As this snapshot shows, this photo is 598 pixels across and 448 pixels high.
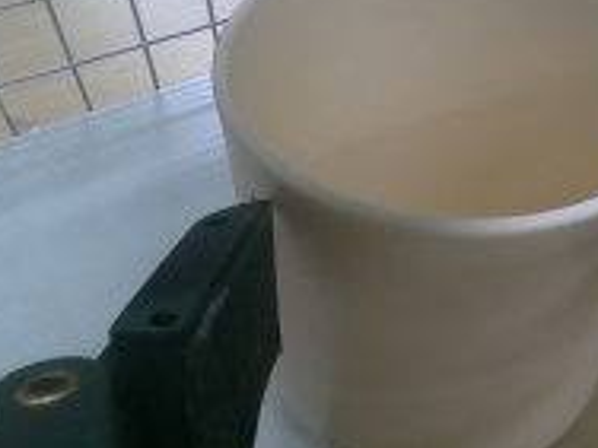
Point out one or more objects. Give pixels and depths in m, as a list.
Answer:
- cup (456, 128): 0.180 m

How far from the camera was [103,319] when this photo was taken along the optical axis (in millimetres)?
196

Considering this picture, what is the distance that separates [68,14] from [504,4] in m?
0.228

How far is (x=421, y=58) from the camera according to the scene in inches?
6.74

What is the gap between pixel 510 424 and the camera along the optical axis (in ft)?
0.460

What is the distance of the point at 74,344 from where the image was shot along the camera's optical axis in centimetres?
19.2

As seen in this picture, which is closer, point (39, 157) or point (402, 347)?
point (402, 347)

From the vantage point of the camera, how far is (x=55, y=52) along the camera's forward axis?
30.7cm

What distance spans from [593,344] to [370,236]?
0.194ft

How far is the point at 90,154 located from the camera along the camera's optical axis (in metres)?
0.241

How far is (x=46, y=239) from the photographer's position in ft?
0.713

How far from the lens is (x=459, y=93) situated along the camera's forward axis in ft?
0.574

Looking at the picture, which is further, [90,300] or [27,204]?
[27,204]

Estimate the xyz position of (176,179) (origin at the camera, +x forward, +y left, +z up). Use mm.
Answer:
(229, 38, 14)

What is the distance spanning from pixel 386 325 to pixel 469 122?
0.095 m

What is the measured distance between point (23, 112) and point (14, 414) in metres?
0.234

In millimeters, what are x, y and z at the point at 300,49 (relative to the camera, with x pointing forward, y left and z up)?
(157, -1, 40)

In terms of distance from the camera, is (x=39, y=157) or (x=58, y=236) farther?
(x=39, y=157)
